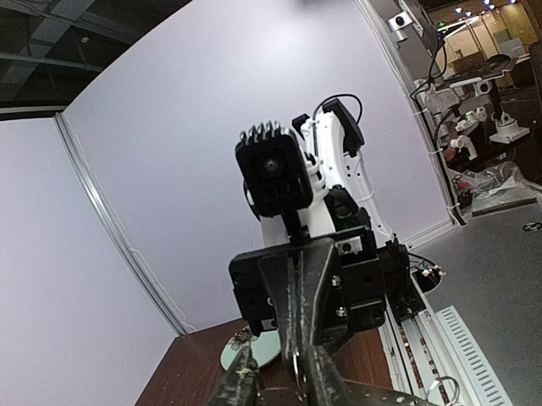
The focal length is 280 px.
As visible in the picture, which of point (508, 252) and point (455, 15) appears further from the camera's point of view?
point (455, 15)

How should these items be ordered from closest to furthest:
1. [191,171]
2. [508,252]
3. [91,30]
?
[508,252] < [191,171] < [91,30]

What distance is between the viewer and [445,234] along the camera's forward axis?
70.2 centimetres

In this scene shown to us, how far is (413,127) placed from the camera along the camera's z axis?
0.691 metres

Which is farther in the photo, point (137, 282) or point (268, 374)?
point (137, 282)

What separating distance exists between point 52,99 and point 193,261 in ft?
9.128

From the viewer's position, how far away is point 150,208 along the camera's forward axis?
86.1cm

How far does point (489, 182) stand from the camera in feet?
2.416

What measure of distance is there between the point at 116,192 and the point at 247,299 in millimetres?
866

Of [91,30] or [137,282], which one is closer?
[137,282]

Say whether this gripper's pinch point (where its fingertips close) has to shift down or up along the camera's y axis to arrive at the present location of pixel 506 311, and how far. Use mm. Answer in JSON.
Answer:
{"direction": "down", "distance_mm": 124}

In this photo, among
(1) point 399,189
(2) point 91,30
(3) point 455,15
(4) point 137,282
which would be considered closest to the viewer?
(1) point 399,189

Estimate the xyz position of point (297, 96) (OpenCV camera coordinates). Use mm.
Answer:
(48, -304, 707)

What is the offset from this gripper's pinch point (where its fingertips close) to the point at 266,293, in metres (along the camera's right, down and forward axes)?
(-0.010, 0.003, 0.094)

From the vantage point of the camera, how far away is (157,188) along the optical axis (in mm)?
836

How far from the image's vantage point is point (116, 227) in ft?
2.912

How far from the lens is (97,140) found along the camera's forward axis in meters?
0.811

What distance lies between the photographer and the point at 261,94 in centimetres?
71.6

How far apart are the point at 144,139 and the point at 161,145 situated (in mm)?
64

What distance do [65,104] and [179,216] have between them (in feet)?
9.177

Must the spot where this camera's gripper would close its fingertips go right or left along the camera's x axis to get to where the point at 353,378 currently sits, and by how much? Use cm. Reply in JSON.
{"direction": "right", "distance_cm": 13.4}

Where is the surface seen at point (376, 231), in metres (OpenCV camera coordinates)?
(0.185, 0.038, 0.520)

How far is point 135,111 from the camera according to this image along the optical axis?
76.8cm

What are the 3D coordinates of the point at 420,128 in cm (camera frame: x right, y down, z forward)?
(38.2, -22.3, 68.6)

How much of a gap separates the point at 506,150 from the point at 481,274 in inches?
32.20

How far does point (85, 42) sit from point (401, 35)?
3304mm

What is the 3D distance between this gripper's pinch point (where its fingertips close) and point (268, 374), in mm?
561
